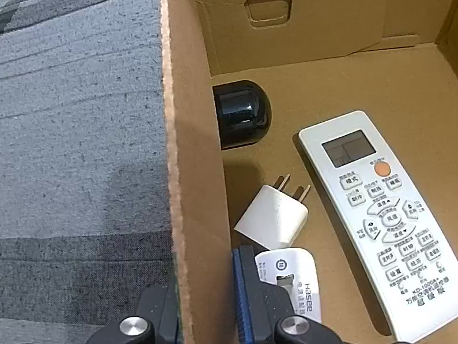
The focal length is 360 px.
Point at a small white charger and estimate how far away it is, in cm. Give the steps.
Pixel: (272, 221)
Edge pixels: (255, 197), (303, 225)
Size in the image = sqrt((303 - 255)**2 + (225 - 197)**2) = 56 px
True size ~ 2.8 cm
Depth = focal length * true size / size in the image = 360 * 2.8 / 56 = 18.0 cm
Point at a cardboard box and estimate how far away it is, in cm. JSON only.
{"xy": [425, 23], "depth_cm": 22.2}
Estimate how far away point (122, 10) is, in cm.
30.7
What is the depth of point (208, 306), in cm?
8.7
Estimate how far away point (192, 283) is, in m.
0.082
